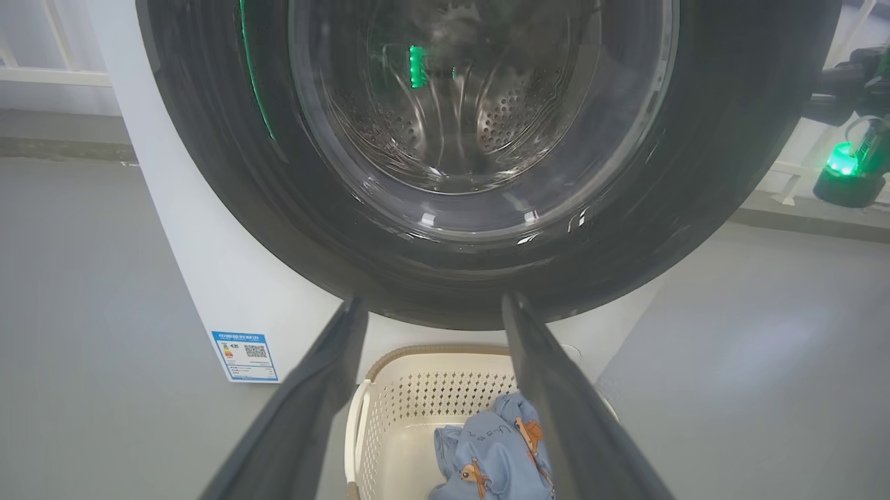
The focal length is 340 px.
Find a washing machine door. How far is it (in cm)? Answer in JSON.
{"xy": [730, 139], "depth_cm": 27.3}
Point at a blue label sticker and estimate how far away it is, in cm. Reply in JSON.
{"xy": [245, 355], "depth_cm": 44.8}
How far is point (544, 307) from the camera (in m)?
0.372
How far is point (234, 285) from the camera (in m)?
0.378
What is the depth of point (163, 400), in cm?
46.5
